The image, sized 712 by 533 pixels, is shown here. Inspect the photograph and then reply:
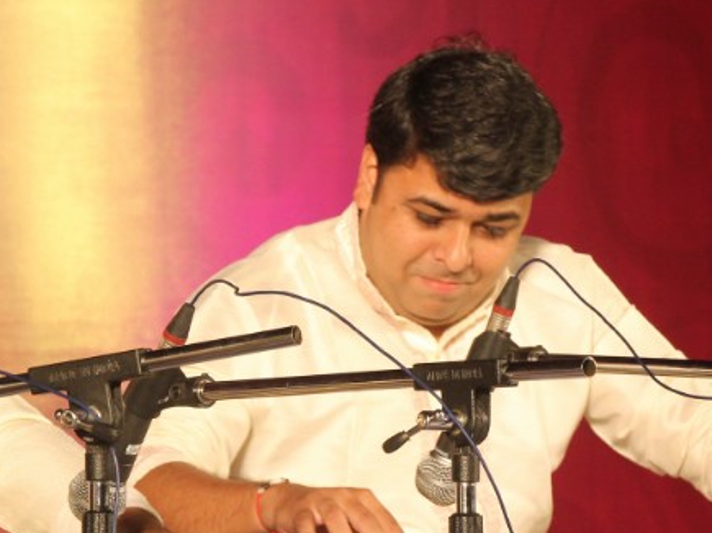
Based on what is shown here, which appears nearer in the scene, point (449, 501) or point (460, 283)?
point (449, 501)

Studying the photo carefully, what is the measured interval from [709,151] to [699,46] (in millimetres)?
275

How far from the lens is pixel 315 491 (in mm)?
5953

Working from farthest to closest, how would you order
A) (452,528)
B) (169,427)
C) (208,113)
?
(208,113)
(169,427)
(452,528)

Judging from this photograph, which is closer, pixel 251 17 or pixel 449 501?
pixel 449 501

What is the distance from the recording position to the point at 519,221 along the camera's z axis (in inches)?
304

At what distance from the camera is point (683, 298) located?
989cm

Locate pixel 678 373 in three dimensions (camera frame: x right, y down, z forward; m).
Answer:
(0.46, 0.15, 5.38)

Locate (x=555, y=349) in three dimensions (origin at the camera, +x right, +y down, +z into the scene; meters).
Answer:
(0.44, 0.18, 8.30)

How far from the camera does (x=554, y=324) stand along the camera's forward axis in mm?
8279

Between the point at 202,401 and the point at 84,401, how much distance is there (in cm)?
20

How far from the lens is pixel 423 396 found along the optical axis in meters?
8.02

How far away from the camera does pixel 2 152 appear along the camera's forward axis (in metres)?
8.58

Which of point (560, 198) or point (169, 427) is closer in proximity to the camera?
point (169, 427)

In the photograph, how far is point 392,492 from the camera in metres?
7.89

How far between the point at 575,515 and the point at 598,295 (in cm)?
159

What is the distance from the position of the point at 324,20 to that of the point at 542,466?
1477mm

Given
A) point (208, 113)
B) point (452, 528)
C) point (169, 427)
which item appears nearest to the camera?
point (452, 528)

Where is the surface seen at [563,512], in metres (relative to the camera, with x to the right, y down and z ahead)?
(0.54, 0.64, 9.75)

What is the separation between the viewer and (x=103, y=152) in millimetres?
8732

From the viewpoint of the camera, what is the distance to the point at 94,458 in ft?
16.5

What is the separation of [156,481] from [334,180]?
2.19 metres

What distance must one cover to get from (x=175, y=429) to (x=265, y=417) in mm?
544
